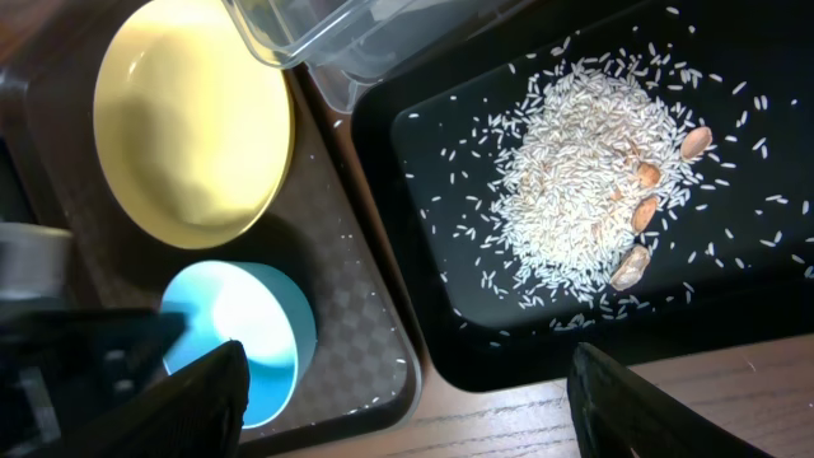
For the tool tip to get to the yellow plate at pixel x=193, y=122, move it 7 inches left, 0 inches up and 10 inches forward.
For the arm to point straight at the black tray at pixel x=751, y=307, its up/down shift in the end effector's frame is 2 inches down.
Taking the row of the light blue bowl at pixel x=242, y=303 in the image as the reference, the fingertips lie below it.
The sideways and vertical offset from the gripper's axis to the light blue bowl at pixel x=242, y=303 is 5 inches left and 4 inches down.
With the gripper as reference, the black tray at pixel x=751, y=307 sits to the right.
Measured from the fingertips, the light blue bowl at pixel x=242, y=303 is 10 inches away.
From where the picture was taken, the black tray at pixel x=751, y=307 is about 8 inches away.
